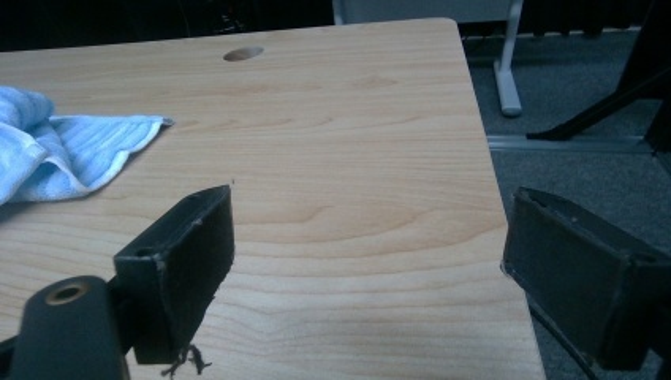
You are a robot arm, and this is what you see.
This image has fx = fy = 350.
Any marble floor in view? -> no
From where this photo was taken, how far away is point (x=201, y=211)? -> 80 mm
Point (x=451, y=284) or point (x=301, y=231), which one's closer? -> point (x=451, y=284)
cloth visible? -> yes
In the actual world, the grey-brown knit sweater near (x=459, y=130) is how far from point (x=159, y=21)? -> grey-brown knit sweater not found
